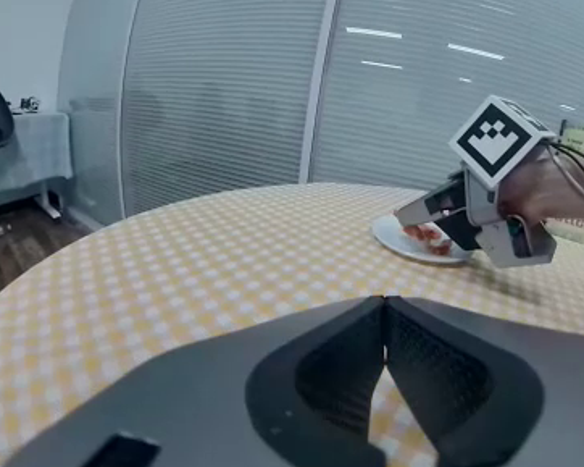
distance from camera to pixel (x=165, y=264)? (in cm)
26.0 cm
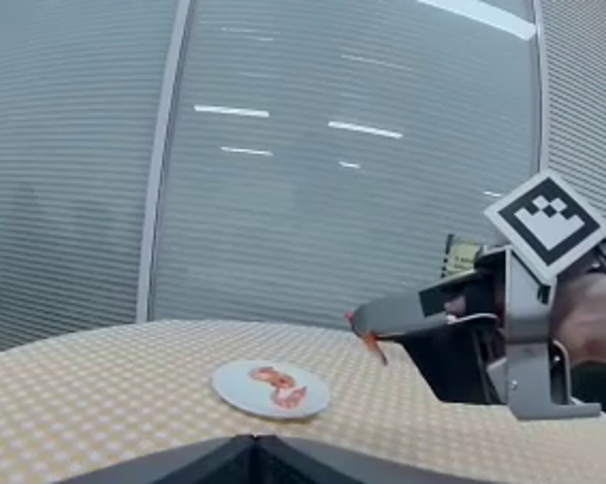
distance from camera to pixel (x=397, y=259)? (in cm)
88.1 cm
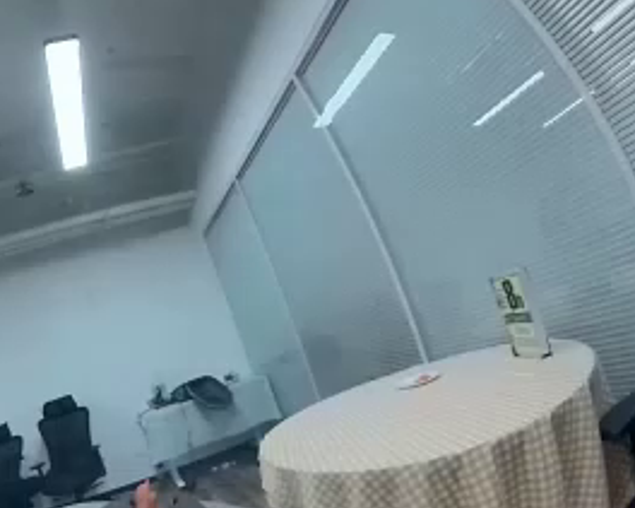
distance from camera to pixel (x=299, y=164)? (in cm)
236.7 cm
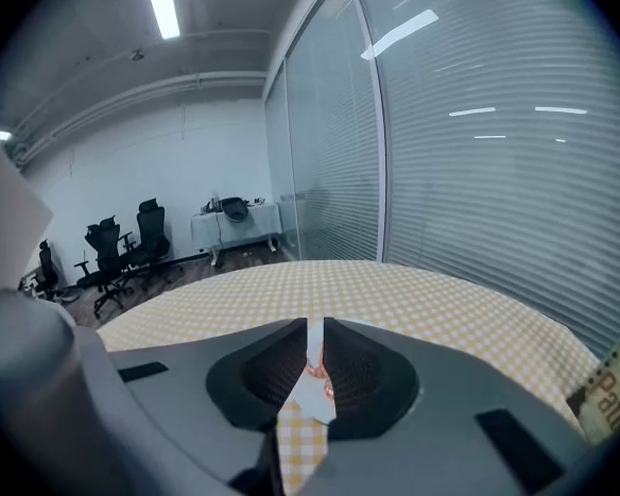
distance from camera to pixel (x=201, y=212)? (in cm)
202.8 cm
